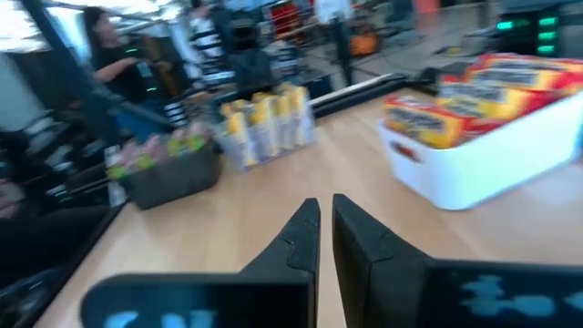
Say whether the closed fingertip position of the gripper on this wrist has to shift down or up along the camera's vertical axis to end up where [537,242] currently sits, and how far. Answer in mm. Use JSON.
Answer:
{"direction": "down", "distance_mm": 49}

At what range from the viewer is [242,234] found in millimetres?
403

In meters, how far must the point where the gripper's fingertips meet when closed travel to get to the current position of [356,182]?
0.326

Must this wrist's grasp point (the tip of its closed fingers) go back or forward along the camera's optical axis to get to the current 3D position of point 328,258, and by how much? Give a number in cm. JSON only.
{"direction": "forward", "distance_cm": 20.4}

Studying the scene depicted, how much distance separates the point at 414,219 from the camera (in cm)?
32.1

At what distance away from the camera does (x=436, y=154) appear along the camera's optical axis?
29.3 centimetres

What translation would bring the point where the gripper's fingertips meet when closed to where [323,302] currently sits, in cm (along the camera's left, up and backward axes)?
(-2.0, -10.7, -15.6)

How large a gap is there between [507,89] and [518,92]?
0.010 metres

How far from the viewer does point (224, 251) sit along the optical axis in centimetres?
38.3

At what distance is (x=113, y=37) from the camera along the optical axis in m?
1.839

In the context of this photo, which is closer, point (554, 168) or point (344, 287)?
point (344, 287)

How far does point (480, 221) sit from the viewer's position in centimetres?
28.8

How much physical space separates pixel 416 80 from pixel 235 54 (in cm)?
42.7

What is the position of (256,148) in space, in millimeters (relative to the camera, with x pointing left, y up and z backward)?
(66, 29, -585)

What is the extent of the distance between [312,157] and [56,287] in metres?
0.445

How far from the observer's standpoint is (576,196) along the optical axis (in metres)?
0.277

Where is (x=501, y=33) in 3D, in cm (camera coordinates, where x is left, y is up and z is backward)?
(-206.5, 126.5, -286.3)

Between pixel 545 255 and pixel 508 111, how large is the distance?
137 millimetres

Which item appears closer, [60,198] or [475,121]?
[475,121]

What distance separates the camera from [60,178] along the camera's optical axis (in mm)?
766

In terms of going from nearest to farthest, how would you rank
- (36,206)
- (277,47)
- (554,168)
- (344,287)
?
(344,287) < (554,168) < (277,47) < (36,206)

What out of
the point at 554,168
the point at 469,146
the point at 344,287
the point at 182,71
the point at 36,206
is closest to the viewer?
the point at 344,287

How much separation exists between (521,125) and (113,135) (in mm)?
750

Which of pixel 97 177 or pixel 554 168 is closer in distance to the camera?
pixel 554 168

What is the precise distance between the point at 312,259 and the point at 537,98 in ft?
1.108

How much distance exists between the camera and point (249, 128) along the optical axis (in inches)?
22.42

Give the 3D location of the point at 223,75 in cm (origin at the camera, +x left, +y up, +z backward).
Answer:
(12.0, 15.9, -53.7)
